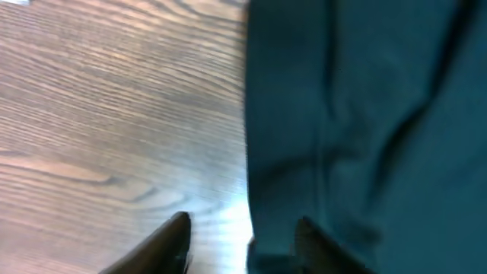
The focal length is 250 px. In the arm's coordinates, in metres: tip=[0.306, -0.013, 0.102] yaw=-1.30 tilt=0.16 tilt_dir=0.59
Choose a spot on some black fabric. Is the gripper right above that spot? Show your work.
Black fabric: pixel (366, 95)
Where the gripper would land: (250, 138)
Offset right in the image ≈ 0.086 m
Offset up in the image ≈ 0.037 m
Image right, in the arm's axes = (cos(yaw), sin(yaw)) = (cos(-1.30), sin(-1.30)) = (0.267, -0.964)
Image up, in the arm's axes = (-sin(yaw), cos(yaw)) = (0.964, 0.267)
Move = offset right × image right + offset up × image up = 0.086 × (0.267, -0.964) + 0.037 × (0.964, 0.267) = (0.059, -0.073) m
Goal = tip + move = (0.306, -0.013) + (0.059, -0.073) = (0.365, -0.086) m
Distance to move = √(0.059² + (-0.073)²) = 0.094 m
Lined up (within 0.02 m)? 0.094 ≥ 0.02, so no
